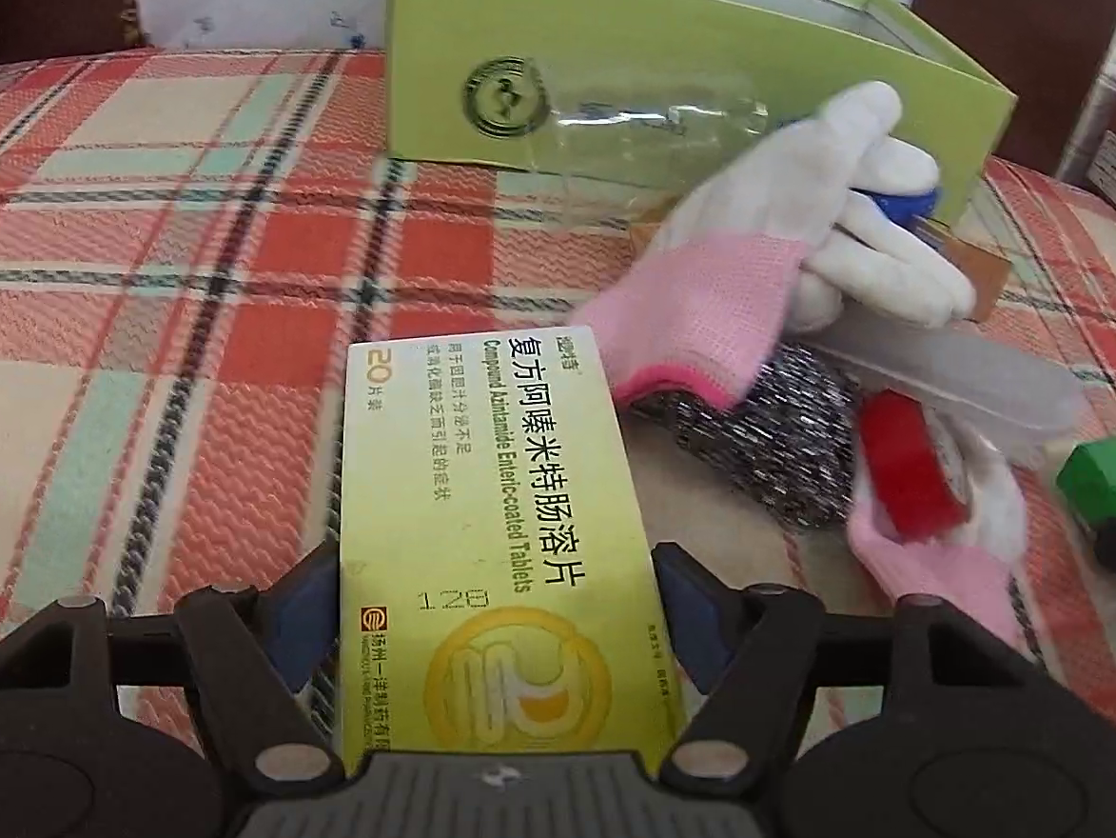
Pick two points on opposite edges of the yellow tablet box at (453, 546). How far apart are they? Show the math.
Actual span ≈ 5.9 cm
Opposite edges: (339, 545), (649, 550)
Apparent span = √((649 - 339)² + (550 - 545)²) = 310 px
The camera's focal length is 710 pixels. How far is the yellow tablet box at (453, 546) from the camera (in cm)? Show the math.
Depth = focal length × actual span / apparent span = 710 × 5.9 / 310 = 13.5 cm
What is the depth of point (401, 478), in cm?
14.2
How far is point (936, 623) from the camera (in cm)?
8.0
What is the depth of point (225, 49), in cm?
35.8
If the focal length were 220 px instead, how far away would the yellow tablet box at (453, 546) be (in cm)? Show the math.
Depth = focal length × actual span / apparent span = 220 × 5.9 / 310 = 4.2 cm
